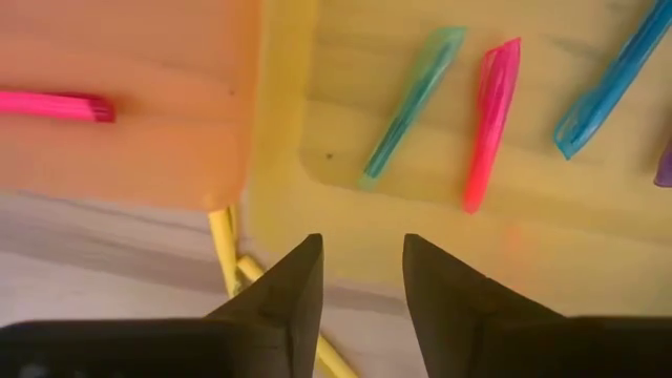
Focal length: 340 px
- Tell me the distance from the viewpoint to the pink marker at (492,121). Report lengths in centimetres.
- 16.5 centimetres.
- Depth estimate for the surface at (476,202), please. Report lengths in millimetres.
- 187 millimetres.
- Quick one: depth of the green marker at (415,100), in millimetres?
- 172 millimetres.
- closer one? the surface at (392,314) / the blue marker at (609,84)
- The blue marker at (609,84).
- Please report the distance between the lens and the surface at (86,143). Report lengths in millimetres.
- 195 millimetres.
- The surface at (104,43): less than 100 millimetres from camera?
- No.
